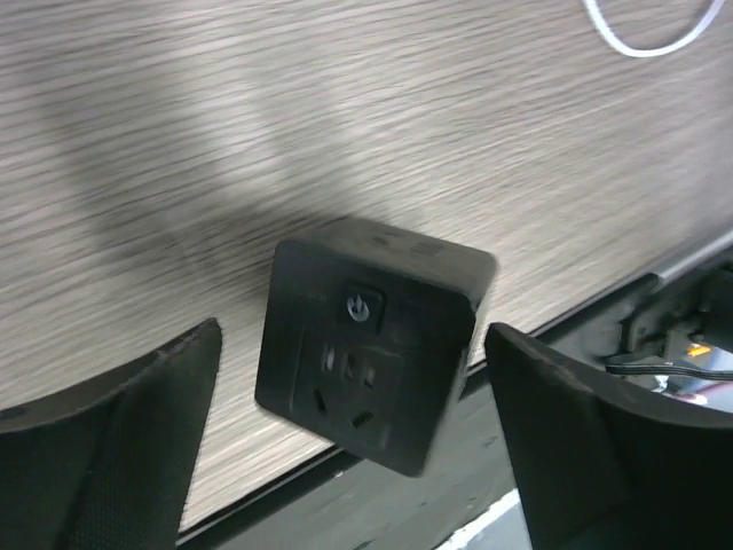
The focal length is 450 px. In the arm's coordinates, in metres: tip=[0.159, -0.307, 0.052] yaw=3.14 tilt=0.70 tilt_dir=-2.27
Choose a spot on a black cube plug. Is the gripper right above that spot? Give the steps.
Black cube plug: at (372, 303)
Going straight down, the gripper lands at: (357, 332)
Error right in the image ≈ -0.006 m, after correcting for the viewing angle (in raw pixels, the point is right of the landing spot)
Error up in the image ≈ 0.021 m
Image right, in the arm's axes = (cos(yaw), sin(yaw)) = (cos(3.14), sin(3.14)) = (-1.000, 0.002)
Image up, in the arm's axes = (-sin(yaw), cos(yaw)) = (-0.002, -1.000)
Move = error right × image right + error up × image up = -0.006 × (-1.000, 0.002) + 0.021 × (-0.002, -1.000) = (0.006, -0.021) m
Goal = tip + move = (0.159, -0.307) + (0.006, -0.021) = (0.165, -0.328) m
Distance to move = √(0.006² + (-0.021)²) = 0.022 m
Lined up (within 0.02 m)? 0.022 ≥ 0.02, so no
